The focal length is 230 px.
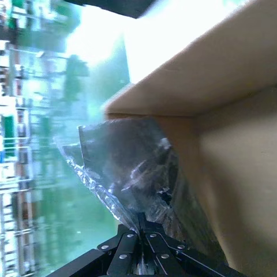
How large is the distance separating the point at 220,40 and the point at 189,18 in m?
0.243

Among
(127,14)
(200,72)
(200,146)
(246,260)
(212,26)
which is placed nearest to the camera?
(212,26)

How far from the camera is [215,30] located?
143 millimetres

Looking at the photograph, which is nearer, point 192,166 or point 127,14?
point 192,166

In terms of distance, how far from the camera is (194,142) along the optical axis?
0.339 m

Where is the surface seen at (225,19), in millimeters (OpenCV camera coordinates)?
(52, -70, 134)

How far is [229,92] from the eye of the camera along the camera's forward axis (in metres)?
0.265

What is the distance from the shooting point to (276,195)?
25.7 cm

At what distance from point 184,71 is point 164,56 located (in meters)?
0.235

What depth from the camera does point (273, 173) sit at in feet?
0.850

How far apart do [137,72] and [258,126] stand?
27.8cm

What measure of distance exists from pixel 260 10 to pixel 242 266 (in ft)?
0.956

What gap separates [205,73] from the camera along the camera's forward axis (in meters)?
0.205

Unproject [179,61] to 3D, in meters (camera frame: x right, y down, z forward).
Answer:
(0.031, -0.059, 0.174)

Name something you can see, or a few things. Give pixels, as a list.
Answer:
- crinkled bag [126, 173]

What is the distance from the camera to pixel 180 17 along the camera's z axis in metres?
0.375

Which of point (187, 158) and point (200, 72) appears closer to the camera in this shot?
point (200, 72)

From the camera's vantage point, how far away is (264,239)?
0.875ft
